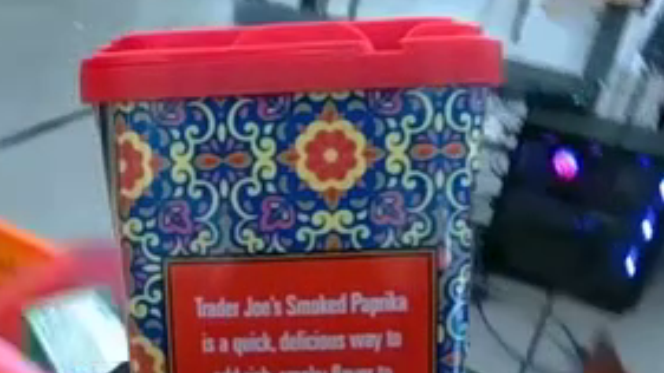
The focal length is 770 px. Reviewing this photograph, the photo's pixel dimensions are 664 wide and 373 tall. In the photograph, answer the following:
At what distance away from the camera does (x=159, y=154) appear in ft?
0.264

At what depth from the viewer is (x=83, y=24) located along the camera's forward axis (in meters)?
4.016

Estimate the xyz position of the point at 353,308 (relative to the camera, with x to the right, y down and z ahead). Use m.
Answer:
(0.002, 0.013, 0.084)

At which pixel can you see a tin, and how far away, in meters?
(298,338), 0.084 meters

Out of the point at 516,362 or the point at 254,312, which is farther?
the point at 516,362

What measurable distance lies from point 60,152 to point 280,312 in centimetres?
266.3

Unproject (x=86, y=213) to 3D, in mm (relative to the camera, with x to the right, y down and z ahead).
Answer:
(-737, 79, 2214)

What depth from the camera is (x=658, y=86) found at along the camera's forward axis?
2.798 meters

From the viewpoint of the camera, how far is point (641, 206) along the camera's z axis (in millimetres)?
2230

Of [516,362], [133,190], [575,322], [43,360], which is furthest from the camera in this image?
[575,322]

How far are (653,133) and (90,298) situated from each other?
7.441 feet

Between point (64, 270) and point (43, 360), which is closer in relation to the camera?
point (43, 360)

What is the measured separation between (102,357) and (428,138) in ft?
0.626

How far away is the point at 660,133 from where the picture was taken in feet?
7.611

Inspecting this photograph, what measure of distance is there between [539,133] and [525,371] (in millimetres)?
699

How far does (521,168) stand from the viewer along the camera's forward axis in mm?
2309

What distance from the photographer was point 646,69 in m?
2.804

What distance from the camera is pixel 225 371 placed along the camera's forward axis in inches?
3.28
